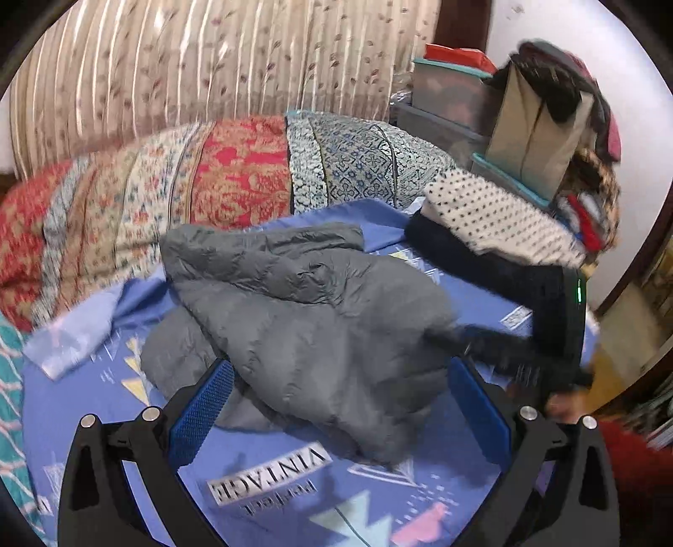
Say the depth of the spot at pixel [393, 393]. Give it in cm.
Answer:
24.6 cm.
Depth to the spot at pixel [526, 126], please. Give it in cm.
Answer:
62.6 cm.
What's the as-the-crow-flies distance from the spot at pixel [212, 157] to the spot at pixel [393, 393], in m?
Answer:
0.583 m.
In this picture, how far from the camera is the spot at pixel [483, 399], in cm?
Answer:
7.5 cm.
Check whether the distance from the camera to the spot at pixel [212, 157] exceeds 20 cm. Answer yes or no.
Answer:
Yes.
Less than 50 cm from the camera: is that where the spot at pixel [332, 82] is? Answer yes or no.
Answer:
No.
